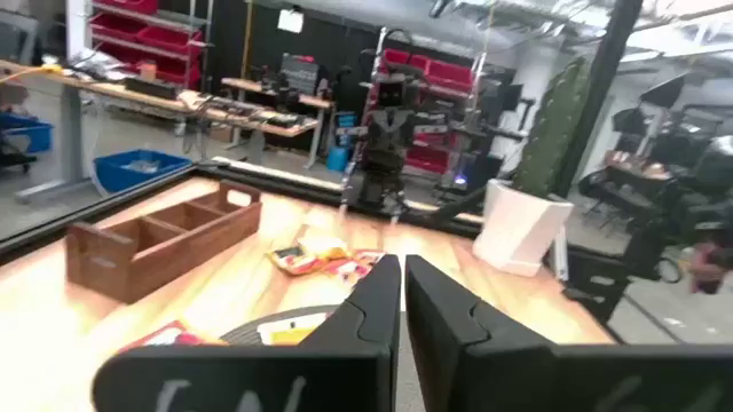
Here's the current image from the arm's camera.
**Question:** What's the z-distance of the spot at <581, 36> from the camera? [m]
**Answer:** 4.5

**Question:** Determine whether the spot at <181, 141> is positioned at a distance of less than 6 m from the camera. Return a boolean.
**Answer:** true

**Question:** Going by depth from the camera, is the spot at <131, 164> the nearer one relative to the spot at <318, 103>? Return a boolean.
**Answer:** true

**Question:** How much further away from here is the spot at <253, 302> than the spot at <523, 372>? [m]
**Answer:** 0.4

